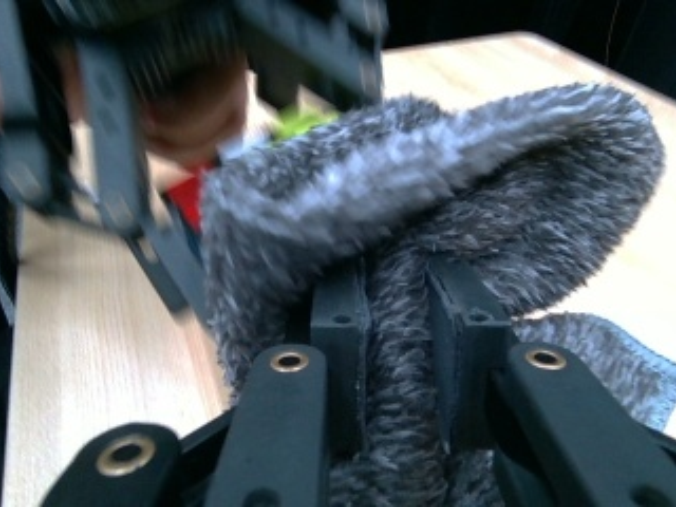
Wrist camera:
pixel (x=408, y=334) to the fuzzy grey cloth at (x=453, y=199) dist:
3.0 centimeters.
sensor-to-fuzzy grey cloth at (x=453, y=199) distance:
9.8 centimeters.
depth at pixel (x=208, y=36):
13.7 centimeters.
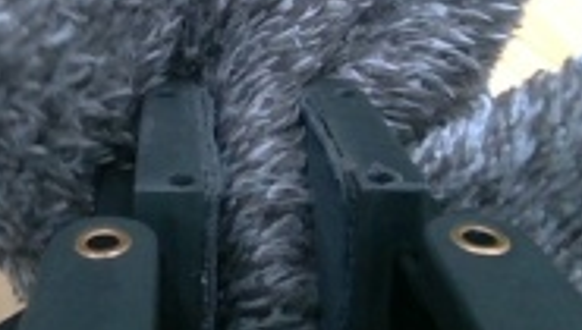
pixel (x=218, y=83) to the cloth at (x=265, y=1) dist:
1.4 centimeters.
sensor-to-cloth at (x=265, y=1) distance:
9.8 centimeters.
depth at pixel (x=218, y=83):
9.9 centimeters.
